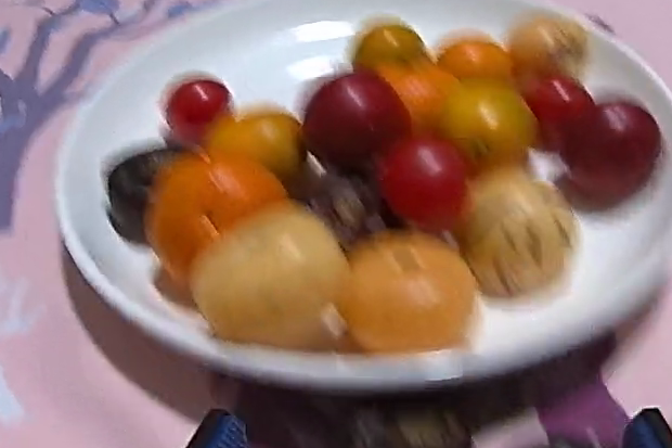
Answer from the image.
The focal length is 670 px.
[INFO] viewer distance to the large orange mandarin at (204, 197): 0.197m
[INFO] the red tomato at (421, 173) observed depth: 0.210m
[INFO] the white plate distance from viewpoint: 0.330m
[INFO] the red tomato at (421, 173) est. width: 0.029m
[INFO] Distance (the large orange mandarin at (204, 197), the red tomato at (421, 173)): 0.069m
